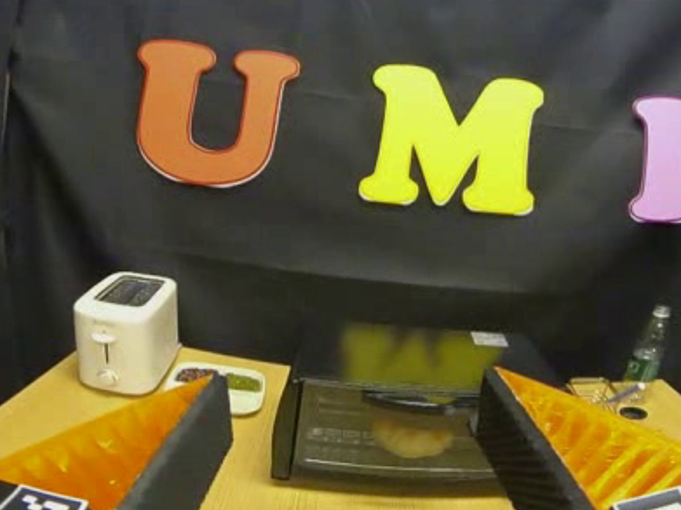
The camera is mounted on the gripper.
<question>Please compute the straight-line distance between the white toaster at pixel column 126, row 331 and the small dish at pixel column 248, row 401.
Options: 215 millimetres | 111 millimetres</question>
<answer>215 millimetres</answer>
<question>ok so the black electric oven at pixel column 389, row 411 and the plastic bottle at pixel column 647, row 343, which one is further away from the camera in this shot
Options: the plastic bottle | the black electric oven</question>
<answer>the plastic bottle</answer>
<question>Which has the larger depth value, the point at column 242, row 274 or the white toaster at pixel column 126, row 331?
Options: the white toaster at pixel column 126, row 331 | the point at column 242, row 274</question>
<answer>the point at column 242, row 274</answer>
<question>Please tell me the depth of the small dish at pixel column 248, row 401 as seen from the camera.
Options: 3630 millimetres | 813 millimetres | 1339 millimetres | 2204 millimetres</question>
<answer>813 millimetres</answer>
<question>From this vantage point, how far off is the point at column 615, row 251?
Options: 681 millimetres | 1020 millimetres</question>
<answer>1020 millimetres</answer>
